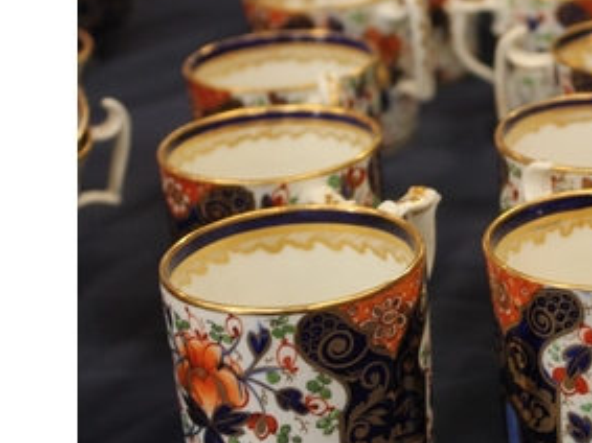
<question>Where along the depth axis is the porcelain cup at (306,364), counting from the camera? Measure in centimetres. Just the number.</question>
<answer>61.8</answer>
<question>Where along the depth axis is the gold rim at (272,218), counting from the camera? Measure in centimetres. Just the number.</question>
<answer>68.3</answer>
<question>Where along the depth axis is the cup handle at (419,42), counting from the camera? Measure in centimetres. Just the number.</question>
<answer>90.3</answer>
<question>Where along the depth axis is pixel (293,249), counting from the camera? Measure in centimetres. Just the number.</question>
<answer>68.5</answer>
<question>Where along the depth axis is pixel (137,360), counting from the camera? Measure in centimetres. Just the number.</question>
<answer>74.3</answer>
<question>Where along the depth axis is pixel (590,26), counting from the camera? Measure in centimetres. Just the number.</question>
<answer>85.2</answer>
